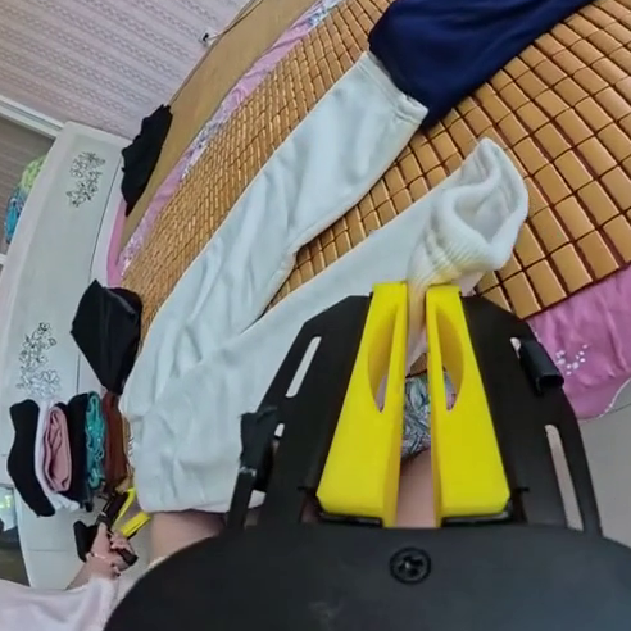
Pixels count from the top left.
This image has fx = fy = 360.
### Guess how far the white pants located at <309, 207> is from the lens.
The z-distance from the camera to the white pants located at <309, 207> is 44.4 centimetres.

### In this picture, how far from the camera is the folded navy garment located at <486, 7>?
Along the camera's viewing axis, the folded navy garment located at <486, 7> is 27.3 centimetres out.

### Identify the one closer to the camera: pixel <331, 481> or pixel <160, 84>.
Between pixel <160, 84> and pixel <331, 481>, the nearer to the camera turns out to be pixel <331, 481>.

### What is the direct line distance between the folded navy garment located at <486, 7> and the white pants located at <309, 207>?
The direct distance between the folded navy garment located at <486, 7> and the white pants located at <309, 207> works out to 32.3 centimetres.

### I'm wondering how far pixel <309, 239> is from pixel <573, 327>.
Pixel <573, 327> and pixel <309, 239> are 31.5 centimetres apart.

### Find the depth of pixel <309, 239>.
The camera sees pixel <309, 239> at a depth of 43.9 centimetres.

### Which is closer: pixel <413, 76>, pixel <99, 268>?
Between pixel <413, 76> and pixel <99, 268>, the lens is nearest to pixel <413, 76>.

